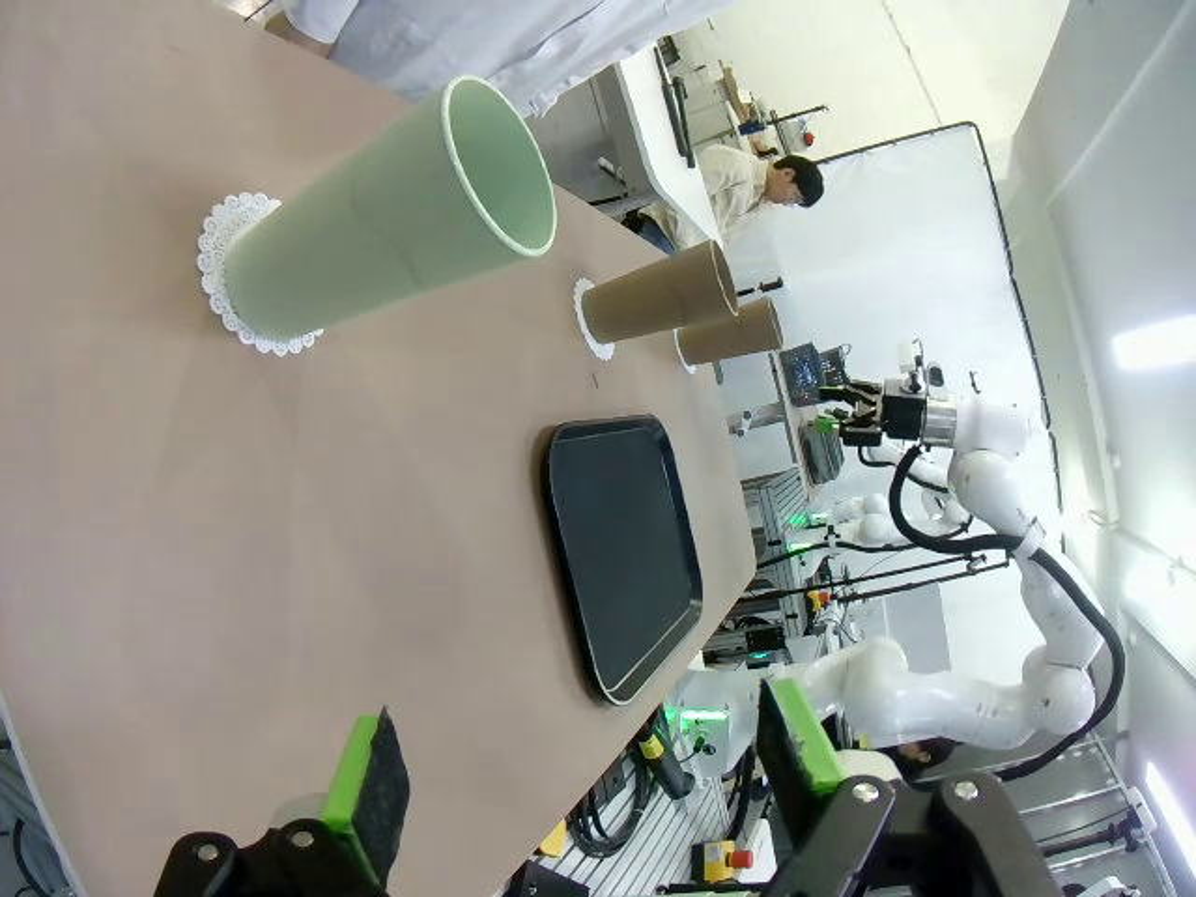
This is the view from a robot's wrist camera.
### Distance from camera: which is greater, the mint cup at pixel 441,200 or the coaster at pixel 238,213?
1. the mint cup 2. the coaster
2.

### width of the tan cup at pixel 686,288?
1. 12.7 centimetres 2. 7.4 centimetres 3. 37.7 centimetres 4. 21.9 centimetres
2.

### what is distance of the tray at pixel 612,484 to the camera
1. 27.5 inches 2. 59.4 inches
1.

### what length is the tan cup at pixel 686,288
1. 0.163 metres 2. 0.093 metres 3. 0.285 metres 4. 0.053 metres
1.

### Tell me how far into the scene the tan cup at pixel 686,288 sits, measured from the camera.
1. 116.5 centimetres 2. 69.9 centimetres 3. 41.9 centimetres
2.

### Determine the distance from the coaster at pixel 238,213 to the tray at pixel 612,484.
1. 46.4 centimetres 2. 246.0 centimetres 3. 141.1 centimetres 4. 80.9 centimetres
1.

